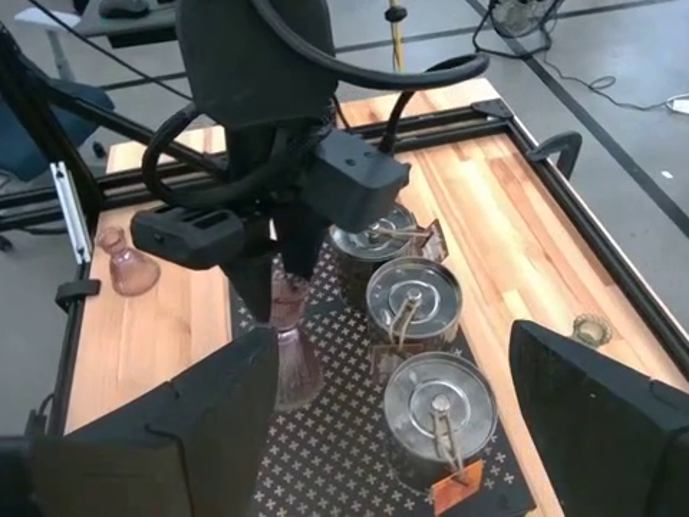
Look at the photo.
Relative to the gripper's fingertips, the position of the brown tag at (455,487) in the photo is lower.
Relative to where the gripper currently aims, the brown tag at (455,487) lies 5 centimetres right and 18 centimetres down.
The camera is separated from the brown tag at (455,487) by 29 centimetres.
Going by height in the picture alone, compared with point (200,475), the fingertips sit higher.
